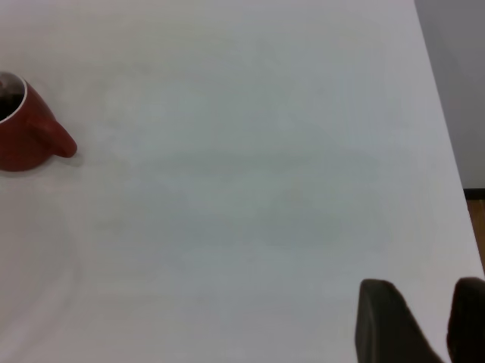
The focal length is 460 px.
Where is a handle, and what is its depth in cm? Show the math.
Location: (48, 128)
Endpoints: (46, 141), (62, 127)
Apparent size = √((62 - 46)² + (141 - 127)²) = 21 px
Actual size ≈ 2.4 cm
Distance = focal length · actual size / apparent size = 460 · 2.4 / 21 = 52.6 cm
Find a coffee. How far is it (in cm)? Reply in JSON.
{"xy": [10, 102], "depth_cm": 51.7}
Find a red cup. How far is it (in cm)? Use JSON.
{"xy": [32, 136], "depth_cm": 49.8}
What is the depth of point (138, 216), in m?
0.523
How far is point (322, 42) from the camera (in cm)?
66.0
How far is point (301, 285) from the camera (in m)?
0.482
